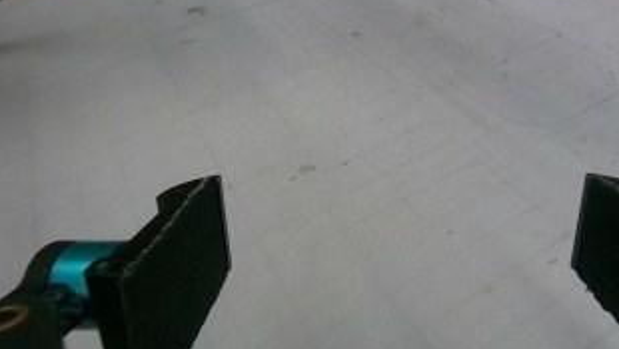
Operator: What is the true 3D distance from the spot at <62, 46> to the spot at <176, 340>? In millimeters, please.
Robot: 380 mm
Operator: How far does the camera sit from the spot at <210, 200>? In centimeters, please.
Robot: 9.8 cm
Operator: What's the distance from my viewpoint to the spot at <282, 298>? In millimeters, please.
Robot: 184 mm
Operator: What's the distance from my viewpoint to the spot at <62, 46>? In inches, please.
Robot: 15.1 in
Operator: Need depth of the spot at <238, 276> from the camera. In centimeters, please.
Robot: 19.6 cm
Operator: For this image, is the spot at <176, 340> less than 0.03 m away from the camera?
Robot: nope
